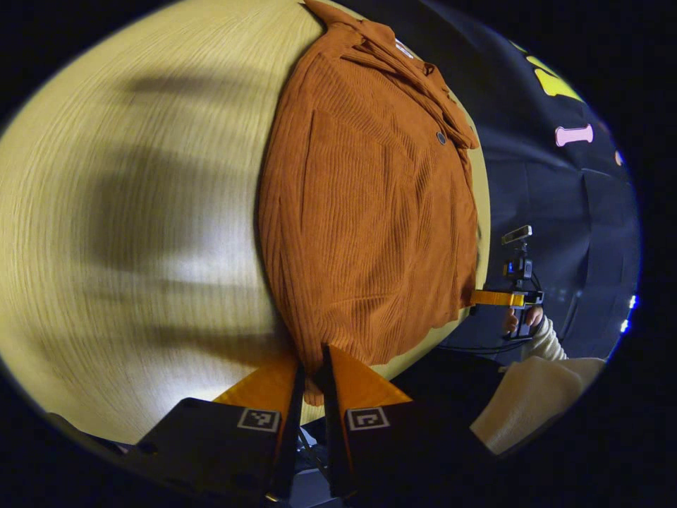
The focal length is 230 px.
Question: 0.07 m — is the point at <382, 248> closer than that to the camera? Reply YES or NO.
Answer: NO

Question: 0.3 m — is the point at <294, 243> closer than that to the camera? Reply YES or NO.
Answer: YES

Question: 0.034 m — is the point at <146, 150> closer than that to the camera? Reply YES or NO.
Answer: NO

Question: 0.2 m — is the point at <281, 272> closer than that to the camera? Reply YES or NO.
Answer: YES

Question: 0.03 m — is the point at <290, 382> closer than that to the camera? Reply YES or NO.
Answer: NO

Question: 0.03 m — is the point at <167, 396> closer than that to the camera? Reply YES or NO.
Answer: NO

